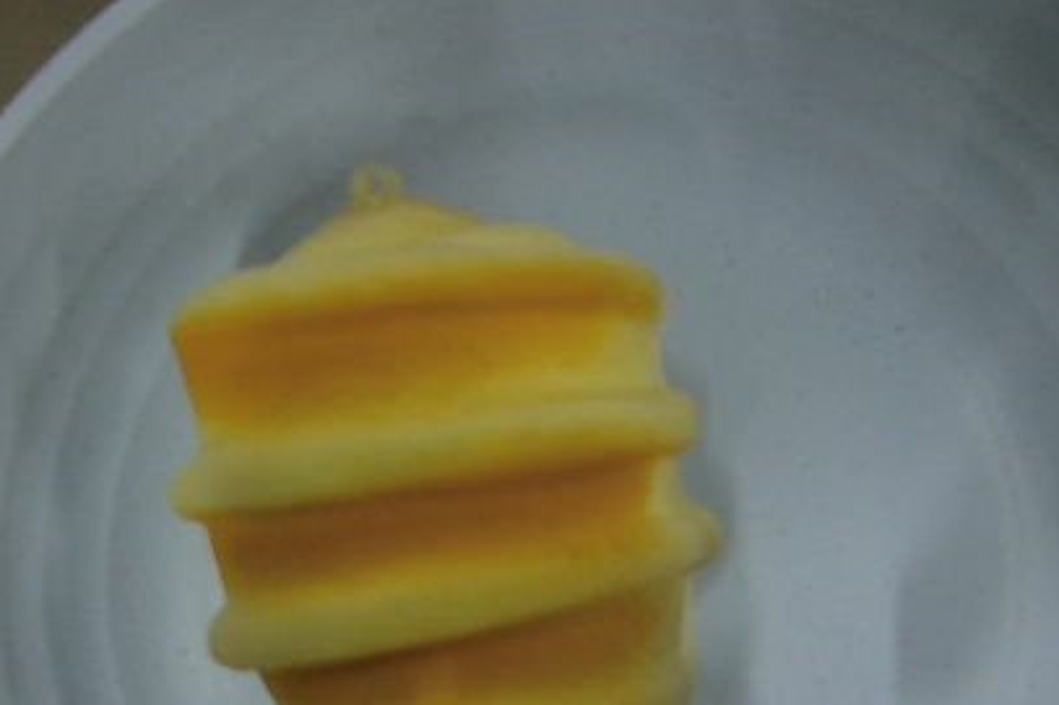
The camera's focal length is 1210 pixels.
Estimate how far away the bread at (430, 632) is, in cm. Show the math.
Physical size ≈ 5.5 cm
Opposite edges: (227, 667), (694, 588)
Size in the image = √((694 − 227)² + (667 − 588)²) = 474 px
Depth = focal length × physical size / size in the image = 1210 × 5.5 / 474 = 14.0 cm
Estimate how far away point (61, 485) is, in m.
0.17
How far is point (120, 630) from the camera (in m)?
0.18
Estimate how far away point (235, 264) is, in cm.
16.7
